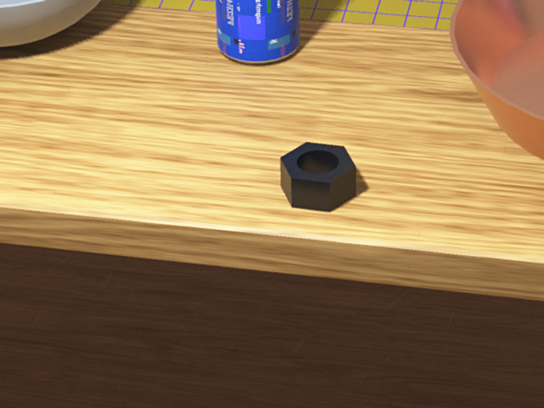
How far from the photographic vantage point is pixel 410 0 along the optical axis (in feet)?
4.334

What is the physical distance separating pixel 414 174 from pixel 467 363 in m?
0.918

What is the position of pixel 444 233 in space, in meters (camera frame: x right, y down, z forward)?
(0.096, 0.016, 1.104)

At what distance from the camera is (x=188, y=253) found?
1.130 metres

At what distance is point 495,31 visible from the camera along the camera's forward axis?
1248mm

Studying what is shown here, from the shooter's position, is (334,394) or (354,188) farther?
(334,394)

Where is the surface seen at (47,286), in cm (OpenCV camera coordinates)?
(-24.5, 9.0, 217.0)

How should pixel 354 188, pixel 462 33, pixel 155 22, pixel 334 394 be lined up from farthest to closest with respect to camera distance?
pixel 334 394, pixel 155 22, pixel 462 33, pixel 354 188

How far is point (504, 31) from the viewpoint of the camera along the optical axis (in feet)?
4.117

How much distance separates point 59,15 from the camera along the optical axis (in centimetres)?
124.0

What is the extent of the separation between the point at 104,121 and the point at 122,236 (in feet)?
0.336

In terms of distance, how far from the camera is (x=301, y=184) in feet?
3.665

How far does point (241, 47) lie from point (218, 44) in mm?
23

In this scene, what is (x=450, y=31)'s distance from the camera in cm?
119.6

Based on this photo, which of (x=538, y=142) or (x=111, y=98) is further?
(x=111, y=98)

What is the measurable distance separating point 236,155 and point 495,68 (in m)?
0.182

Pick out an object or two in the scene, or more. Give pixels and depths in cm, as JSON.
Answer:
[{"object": "nut", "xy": [318, 177], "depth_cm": 111.6}]

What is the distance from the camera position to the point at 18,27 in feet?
4.047
